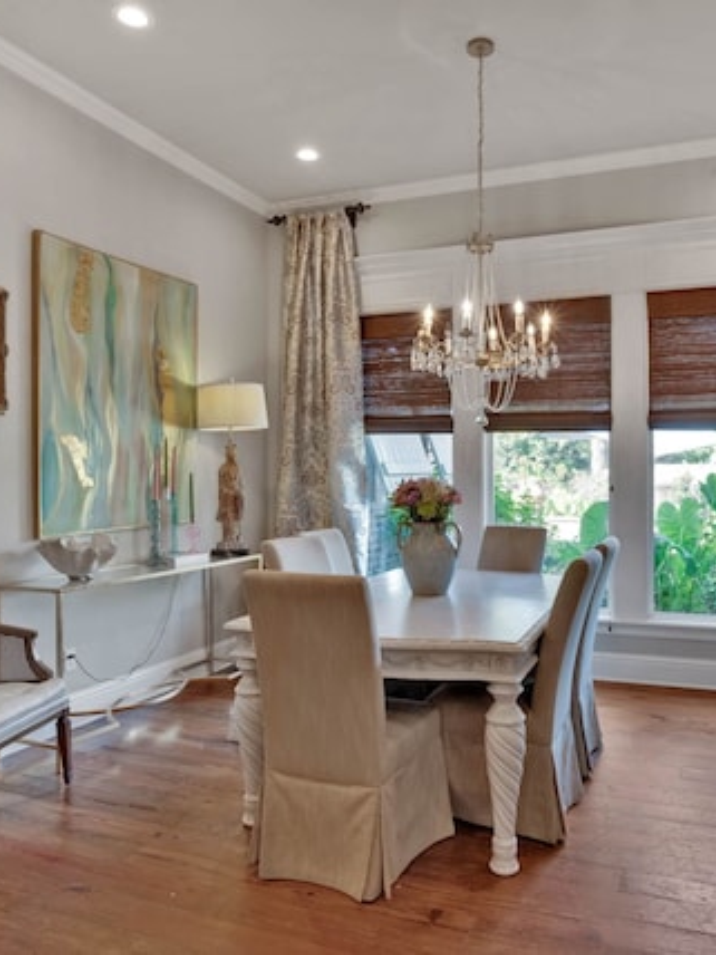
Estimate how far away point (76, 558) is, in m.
3.334
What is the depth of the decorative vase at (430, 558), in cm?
310.4
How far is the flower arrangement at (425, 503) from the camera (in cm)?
308.0
